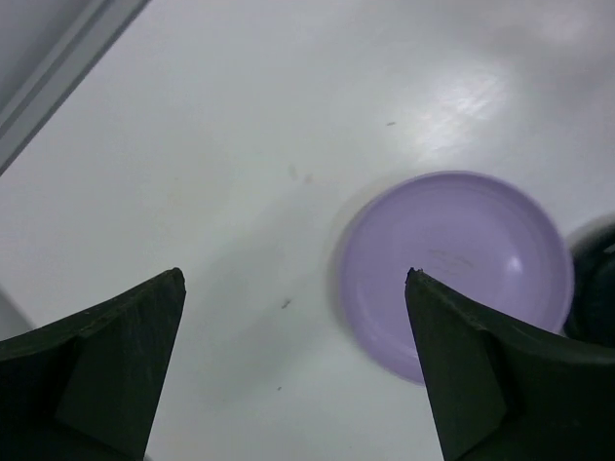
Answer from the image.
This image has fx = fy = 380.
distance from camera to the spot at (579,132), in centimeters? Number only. 32.2
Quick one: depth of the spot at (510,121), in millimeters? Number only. 330
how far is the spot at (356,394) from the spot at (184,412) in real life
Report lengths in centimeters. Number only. 19.5
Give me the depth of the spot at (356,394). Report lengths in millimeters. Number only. 389
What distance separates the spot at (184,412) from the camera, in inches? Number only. 16.8
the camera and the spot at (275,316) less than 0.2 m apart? no
